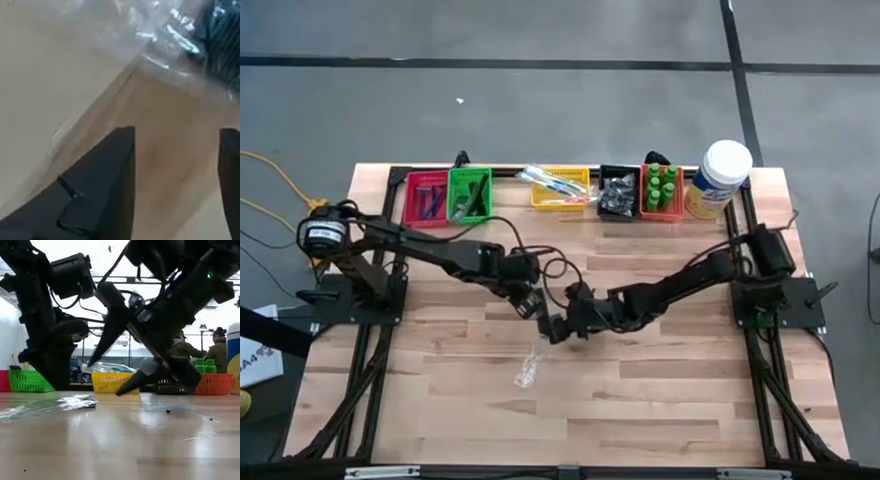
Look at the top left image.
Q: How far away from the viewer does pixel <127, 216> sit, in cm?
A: 9.1 cm
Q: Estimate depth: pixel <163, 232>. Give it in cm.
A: 12.8 cm
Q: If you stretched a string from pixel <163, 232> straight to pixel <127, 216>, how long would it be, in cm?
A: 4.1 cm
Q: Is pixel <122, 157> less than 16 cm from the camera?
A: yes
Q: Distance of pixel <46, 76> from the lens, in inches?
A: 4.6 in
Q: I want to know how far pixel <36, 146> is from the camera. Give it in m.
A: 0.120 m
